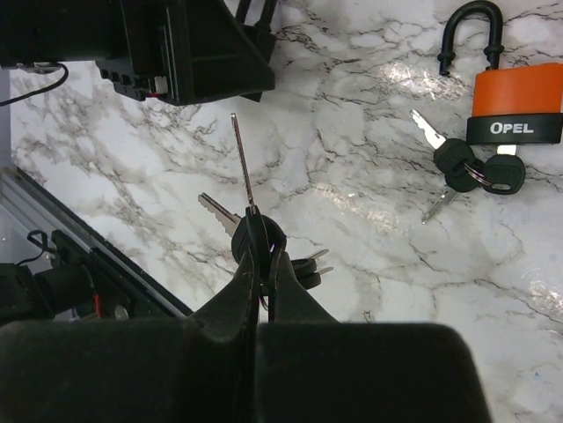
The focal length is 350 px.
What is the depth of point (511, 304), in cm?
22.7
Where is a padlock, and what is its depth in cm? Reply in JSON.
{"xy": [516, 100], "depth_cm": 18.7}
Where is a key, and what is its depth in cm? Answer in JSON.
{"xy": [505, 169], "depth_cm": 20.0}
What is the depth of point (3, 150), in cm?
58.9
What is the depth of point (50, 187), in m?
0.526
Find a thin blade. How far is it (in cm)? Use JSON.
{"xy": [435, 138], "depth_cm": 23.0}
